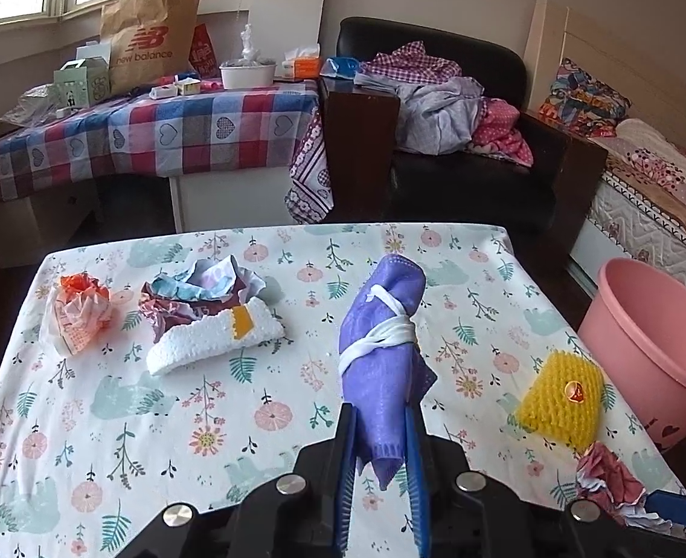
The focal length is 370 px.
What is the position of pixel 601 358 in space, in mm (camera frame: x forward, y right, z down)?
(295, 251, 72)

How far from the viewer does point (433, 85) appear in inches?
44.34

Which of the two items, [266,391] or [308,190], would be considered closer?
[266,391]

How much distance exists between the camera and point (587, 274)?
1125 mm

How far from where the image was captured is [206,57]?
1275 mm

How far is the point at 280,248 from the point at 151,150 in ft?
2.377

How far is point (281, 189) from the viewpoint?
0.993 metres

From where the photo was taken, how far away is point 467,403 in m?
0.231

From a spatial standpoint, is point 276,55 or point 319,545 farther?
point 276,55

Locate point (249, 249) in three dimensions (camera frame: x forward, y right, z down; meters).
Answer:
(0.346, -0.089, -0.029)

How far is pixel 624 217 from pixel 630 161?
325 millimetres

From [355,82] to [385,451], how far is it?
105.2cm

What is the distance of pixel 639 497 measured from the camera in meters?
0.131

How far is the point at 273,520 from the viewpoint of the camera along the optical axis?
6.3 cm

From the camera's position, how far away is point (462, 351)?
10.69 inches

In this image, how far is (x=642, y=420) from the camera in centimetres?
25.1

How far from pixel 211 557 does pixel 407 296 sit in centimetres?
12.3

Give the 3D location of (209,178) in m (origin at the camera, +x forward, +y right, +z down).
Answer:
(0.959, -0.369, -0.281)

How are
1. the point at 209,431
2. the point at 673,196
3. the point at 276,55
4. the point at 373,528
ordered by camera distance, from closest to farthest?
the point at 373,528, the point at 209,431, the point at 673,196, the point at 276,55

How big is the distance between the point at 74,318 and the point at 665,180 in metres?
1.527

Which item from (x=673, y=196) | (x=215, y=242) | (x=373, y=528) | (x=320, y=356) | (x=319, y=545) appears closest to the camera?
(x=319, y=545)

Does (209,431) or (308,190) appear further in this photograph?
(308,190)

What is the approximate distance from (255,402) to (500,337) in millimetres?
199
